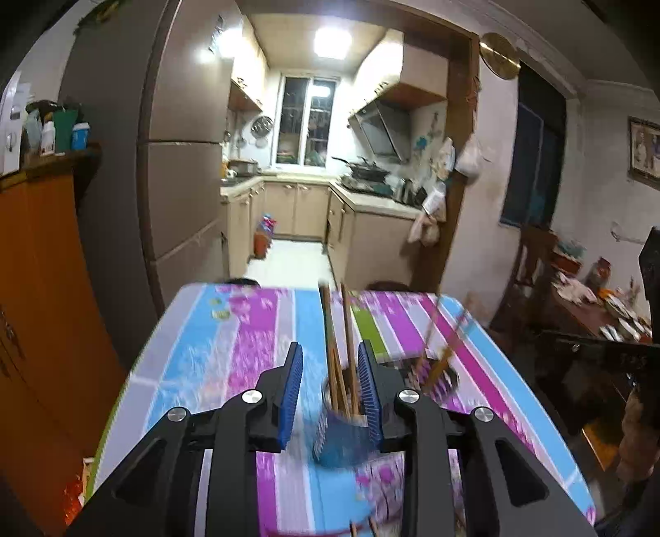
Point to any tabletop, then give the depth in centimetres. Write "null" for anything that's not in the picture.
<231, 331>, 47 cm
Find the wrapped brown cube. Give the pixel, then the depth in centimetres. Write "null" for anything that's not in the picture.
null
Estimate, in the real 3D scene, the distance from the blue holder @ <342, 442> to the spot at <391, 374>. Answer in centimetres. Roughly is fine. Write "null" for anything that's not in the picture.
A straight line from the blue holder @ <342, 442> to the spot at <391, 374> would be 18 cm long.
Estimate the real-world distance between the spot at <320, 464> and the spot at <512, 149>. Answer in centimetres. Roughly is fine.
The spot at <320, 464> and the spot at <512, 149> sit about 187 cm from each other.
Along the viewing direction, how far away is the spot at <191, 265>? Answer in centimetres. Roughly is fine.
Looking through the camera, the spot at <191, 265> is about 87 cm away.
